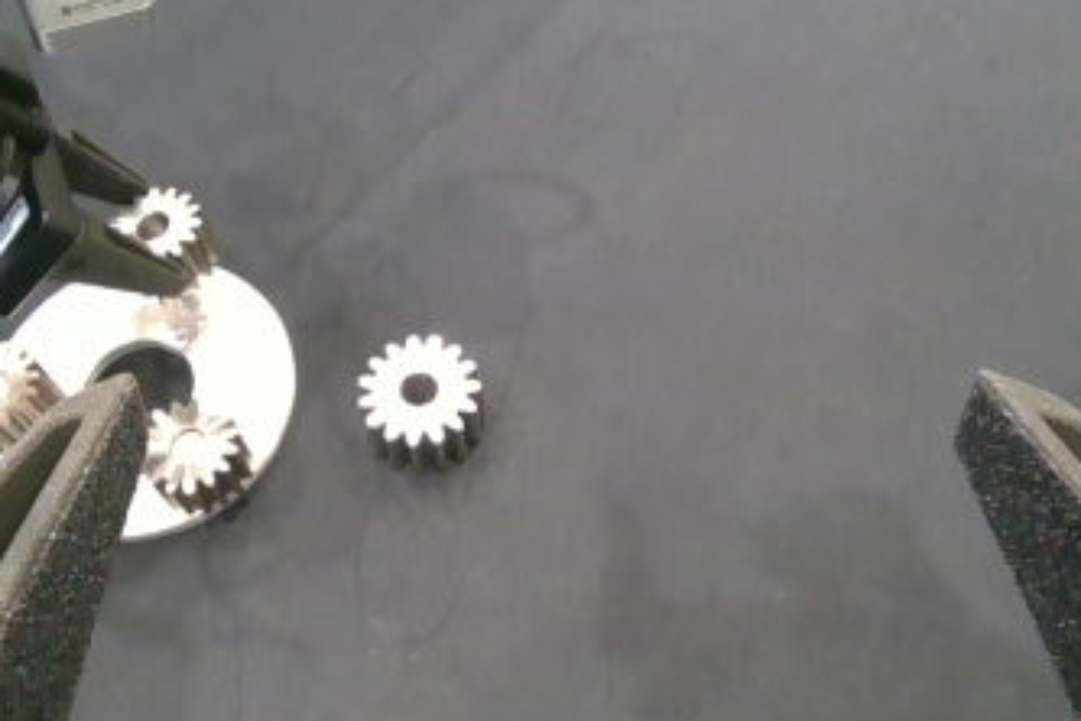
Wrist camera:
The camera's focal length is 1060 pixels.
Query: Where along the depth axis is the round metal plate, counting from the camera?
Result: 47.7 cm
